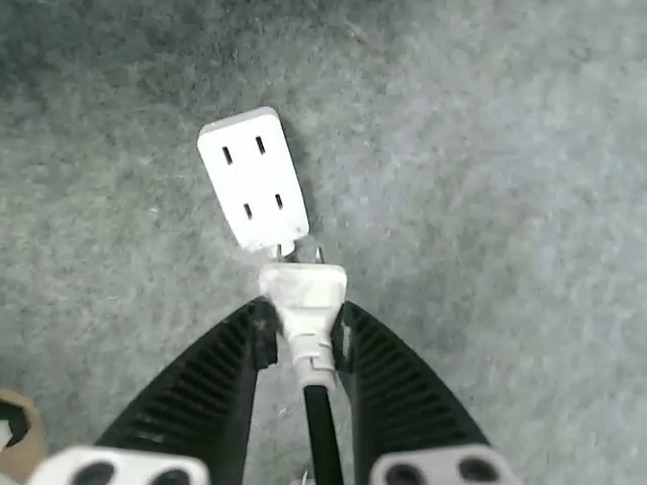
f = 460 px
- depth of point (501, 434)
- roughly 25.6 cm
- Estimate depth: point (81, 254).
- roughly 19.1 cm
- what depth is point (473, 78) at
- roughly 19.1 cm
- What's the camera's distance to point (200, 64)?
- roughly 17.4 cm
